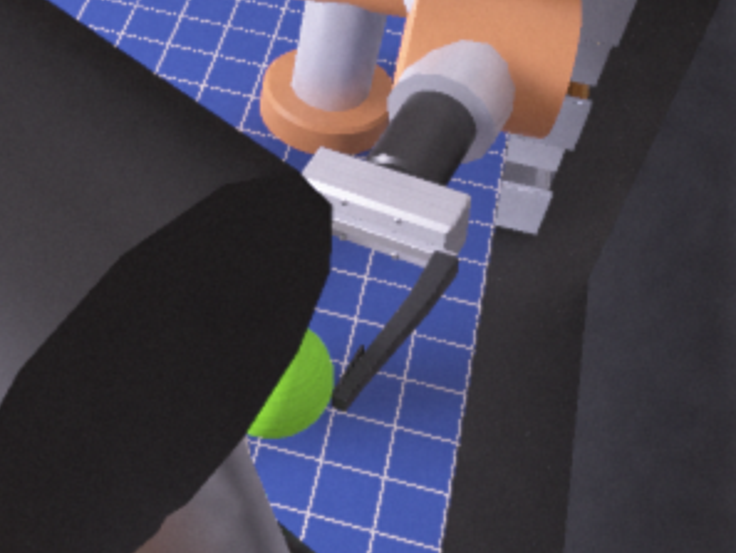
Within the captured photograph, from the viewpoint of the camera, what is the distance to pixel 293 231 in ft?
0.815

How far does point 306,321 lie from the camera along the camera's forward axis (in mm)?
283

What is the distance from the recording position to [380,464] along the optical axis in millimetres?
969

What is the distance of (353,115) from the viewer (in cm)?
117.6

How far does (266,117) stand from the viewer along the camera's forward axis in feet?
3.903

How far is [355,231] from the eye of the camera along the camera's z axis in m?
0.771

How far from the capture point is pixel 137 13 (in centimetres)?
128.0
